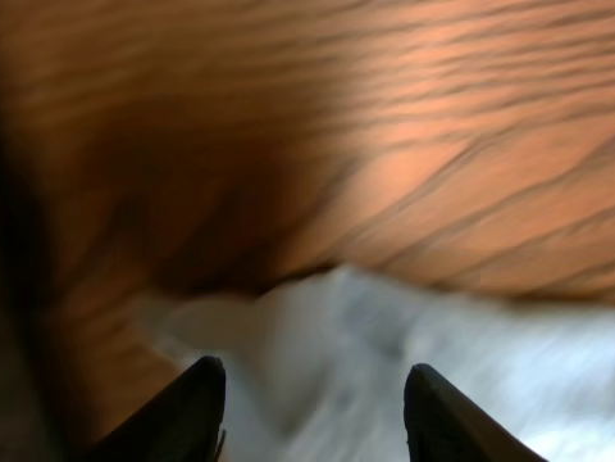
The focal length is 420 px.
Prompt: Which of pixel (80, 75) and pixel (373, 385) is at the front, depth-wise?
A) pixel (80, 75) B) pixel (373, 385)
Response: A) pixel (80, 75)

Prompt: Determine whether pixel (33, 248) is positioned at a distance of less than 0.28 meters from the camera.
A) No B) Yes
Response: B) Yes

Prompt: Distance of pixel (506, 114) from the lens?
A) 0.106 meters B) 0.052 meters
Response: A) 0.106 meters

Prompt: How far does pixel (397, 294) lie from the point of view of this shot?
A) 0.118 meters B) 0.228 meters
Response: A) 0.118 meters

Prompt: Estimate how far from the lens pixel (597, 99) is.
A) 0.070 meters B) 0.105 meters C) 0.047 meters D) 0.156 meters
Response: B) 0.105 meters

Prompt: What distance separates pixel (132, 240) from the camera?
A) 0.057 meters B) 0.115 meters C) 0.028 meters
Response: B) 0.115 meters

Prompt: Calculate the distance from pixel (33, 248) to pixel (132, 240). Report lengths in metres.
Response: 0.027 meters.

